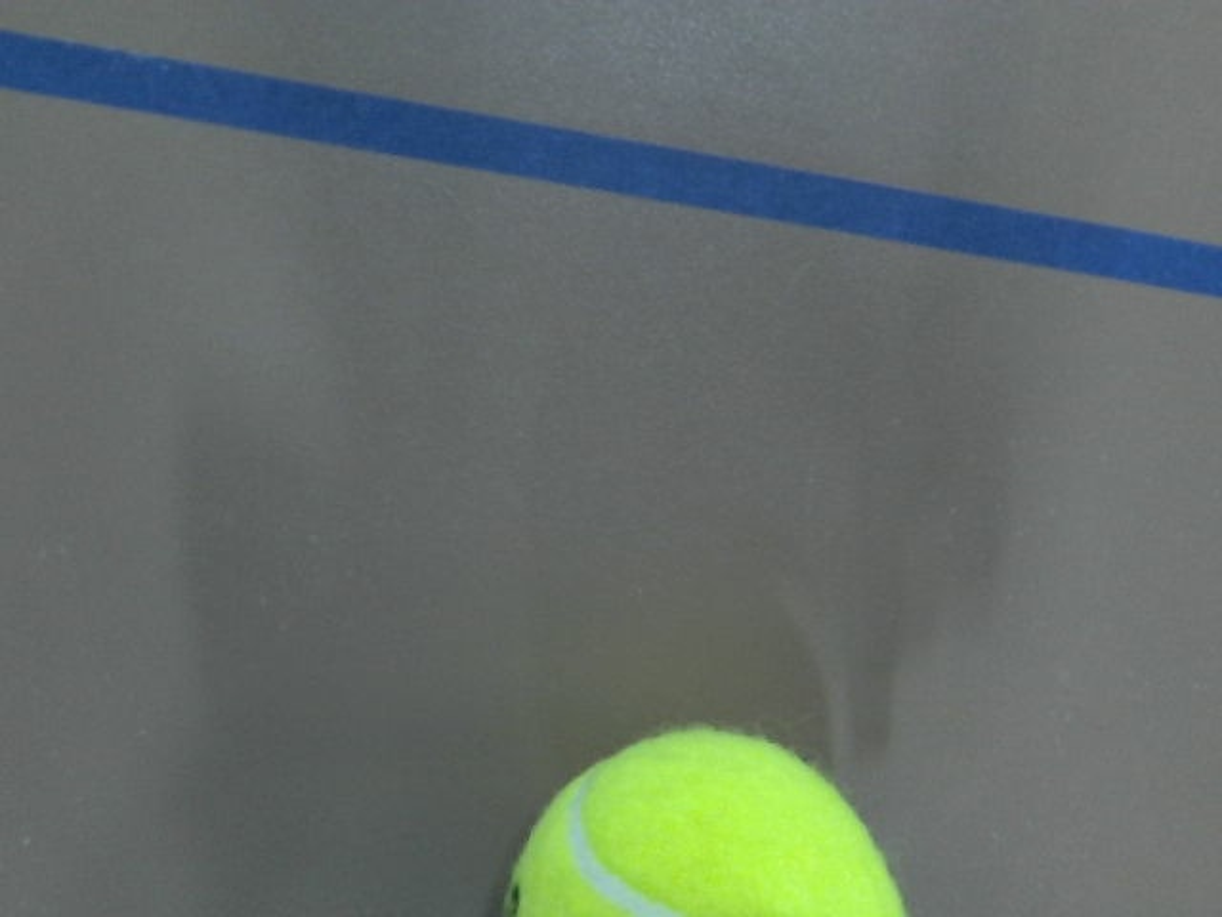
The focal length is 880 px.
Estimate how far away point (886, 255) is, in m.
0.175
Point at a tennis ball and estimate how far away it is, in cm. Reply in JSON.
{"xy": [697, 822], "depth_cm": 13.5}
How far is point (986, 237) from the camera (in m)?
0.176
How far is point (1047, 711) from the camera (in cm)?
18.9
